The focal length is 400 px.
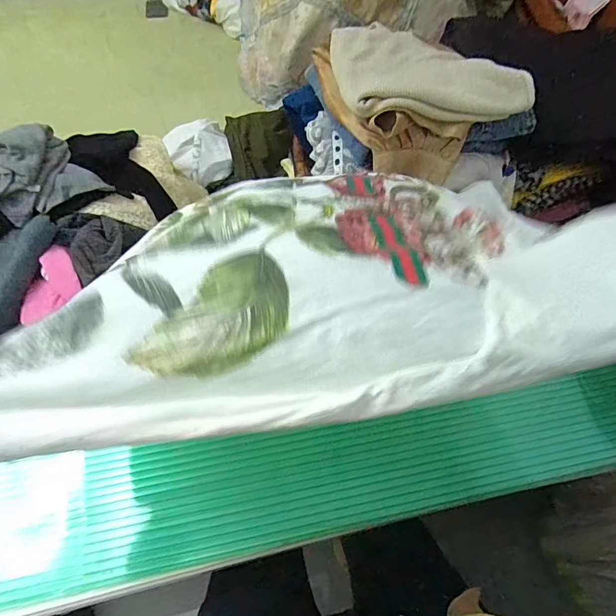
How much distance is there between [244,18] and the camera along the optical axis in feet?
3.82

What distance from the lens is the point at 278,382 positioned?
28.0 cm

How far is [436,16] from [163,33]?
983 millimetres

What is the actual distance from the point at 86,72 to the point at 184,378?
1318mm

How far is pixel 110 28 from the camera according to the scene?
4.396 ft

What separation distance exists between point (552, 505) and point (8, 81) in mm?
1692

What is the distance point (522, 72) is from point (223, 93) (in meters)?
0.86

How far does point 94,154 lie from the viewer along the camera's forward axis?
0.68 meters

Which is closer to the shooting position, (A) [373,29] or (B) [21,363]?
(B) [21,363]

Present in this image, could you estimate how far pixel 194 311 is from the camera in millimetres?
282

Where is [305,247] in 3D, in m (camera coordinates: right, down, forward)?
(-0.002, -0.047, 0.310)

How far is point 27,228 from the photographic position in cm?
55.8

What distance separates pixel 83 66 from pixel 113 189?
0.88m

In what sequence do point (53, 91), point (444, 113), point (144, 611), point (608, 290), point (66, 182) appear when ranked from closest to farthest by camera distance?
point (608, 290) → point (444, 113) → point (66, 182) → point (144, 611) → point (53, 91)

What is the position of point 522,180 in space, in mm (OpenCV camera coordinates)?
(338, -200, 628)

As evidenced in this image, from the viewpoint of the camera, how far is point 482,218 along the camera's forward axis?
1.353 ft

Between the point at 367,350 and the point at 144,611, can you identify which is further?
the point at 144,611

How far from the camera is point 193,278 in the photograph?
0.964 feet

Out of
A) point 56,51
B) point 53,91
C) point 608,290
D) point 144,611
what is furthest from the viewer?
point 56,51

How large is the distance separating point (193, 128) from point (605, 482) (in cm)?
104.2

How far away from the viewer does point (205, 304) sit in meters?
0.28

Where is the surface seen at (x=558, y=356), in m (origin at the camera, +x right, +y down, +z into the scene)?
(0.176, 0.034, 0.280)

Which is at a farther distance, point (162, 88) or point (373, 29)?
point (162, 88)
